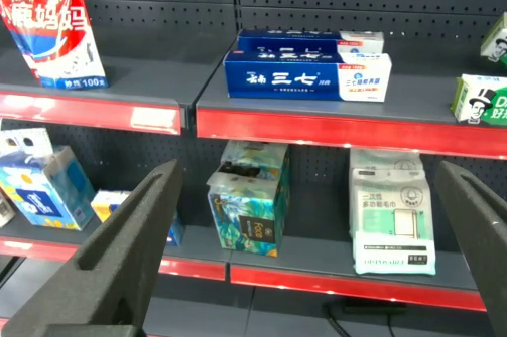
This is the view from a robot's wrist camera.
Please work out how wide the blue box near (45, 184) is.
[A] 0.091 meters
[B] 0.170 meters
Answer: [B]
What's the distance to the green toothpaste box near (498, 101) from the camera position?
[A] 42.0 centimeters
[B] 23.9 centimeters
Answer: [A]
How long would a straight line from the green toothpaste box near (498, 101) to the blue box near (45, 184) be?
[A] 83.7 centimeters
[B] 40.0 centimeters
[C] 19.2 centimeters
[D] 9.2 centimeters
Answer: [A]
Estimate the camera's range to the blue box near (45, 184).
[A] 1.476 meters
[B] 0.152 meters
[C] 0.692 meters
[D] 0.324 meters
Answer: [C]
